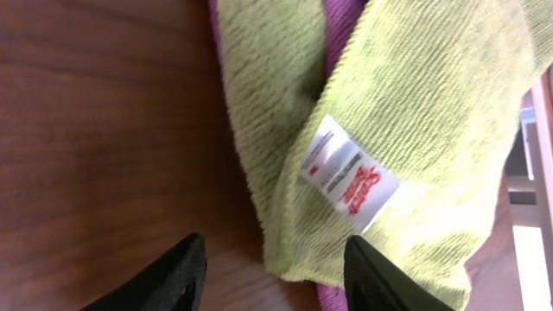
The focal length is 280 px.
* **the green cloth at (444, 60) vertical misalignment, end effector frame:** Up: 6.0 centimeters.
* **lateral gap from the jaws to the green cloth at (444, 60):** Right: 6.3 centimeters.
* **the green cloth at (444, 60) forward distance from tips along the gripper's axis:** 3.6 centimeters.
